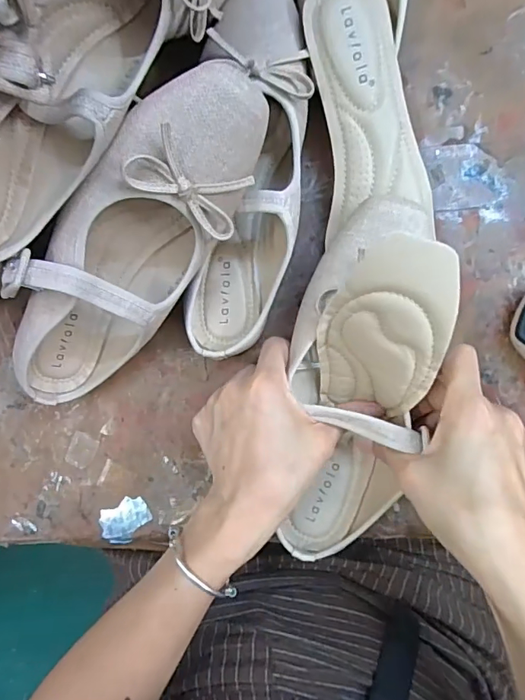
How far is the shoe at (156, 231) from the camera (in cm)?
29.4
